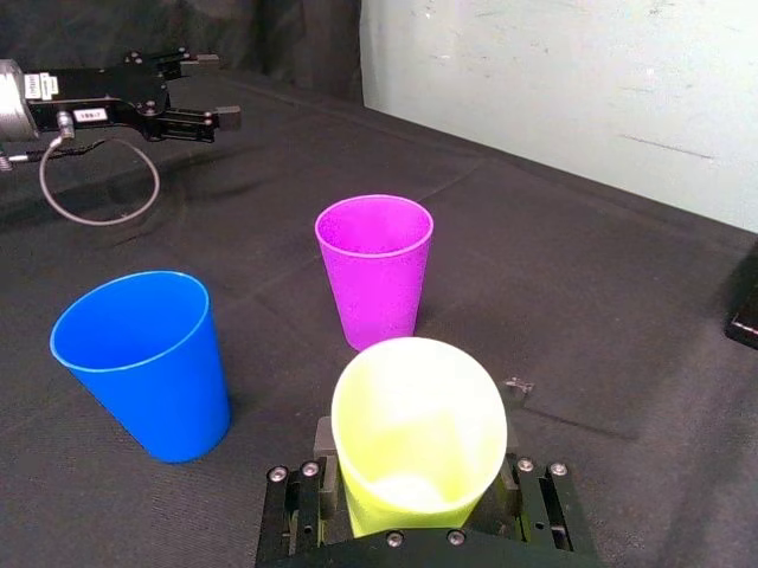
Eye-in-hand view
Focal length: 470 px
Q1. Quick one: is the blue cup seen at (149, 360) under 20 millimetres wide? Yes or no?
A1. No.

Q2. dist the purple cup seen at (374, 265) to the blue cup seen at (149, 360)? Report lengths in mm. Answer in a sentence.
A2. I'd say 108 millimetres.

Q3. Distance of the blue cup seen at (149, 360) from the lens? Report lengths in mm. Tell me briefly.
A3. Roughly 175 millimetres from the viewpoint.

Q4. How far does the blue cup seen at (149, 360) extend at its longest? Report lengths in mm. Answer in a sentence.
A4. That's around 90 millimetres.

